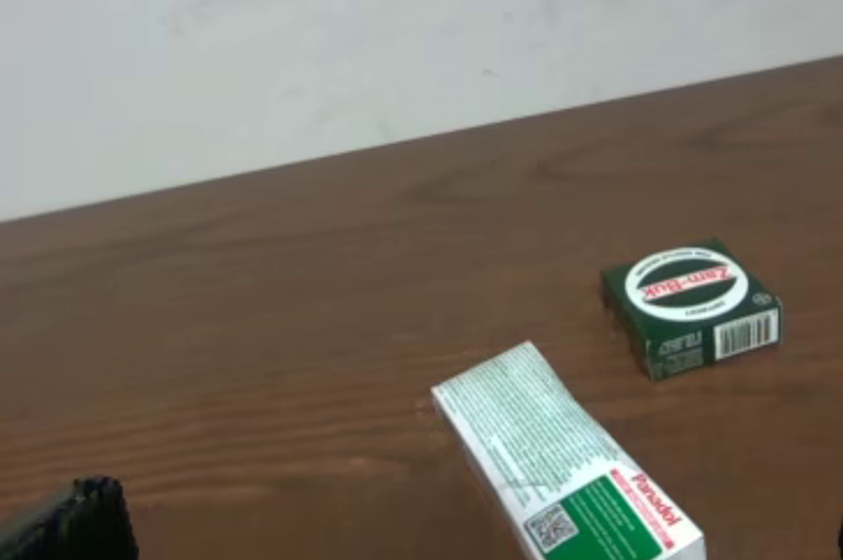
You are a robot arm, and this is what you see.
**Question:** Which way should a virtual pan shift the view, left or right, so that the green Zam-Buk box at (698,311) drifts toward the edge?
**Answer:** left

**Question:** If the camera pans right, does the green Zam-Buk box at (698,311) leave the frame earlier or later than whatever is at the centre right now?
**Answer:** later

